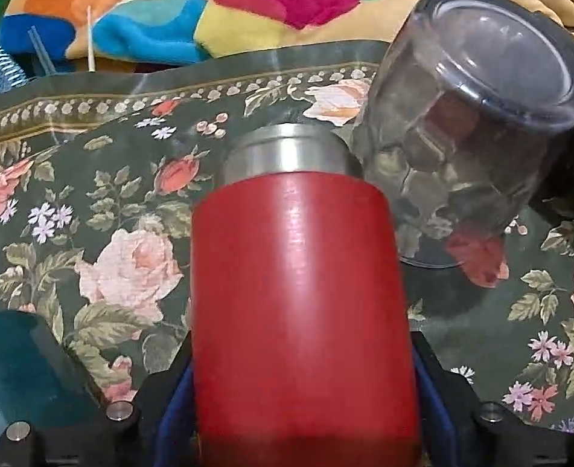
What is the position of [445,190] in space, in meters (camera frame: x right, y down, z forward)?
(0.045, -0.012, 0.099)

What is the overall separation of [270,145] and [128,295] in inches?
3.57

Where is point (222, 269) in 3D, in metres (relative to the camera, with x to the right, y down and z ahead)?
(-0.016, 0.009, 0.089)

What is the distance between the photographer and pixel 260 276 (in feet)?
0.276

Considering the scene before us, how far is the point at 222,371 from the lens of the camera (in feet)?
0.266

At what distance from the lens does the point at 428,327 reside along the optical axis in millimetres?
131

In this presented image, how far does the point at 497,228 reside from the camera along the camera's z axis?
0.113 m

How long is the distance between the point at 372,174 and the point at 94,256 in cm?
12.3

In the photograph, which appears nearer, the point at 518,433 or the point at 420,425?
the point at 518,433

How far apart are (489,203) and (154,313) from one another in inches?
5.03

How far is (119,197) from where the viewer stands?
0.162m

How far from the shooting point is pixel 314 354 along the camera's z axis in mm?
77

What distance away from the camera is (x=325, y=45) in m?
0.294

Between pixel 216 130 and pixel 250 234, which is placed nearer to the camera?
pixel 250 234

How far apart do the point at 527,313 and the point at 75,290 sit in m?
0.197

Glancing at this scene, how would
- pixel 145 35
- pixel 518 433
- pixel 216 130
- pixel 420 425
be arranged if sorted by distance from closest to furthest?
pixel 518 433 → pixel 420 425 → pixel 216 130 → pixel 145 35

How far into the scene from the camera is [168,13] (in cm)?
33.5
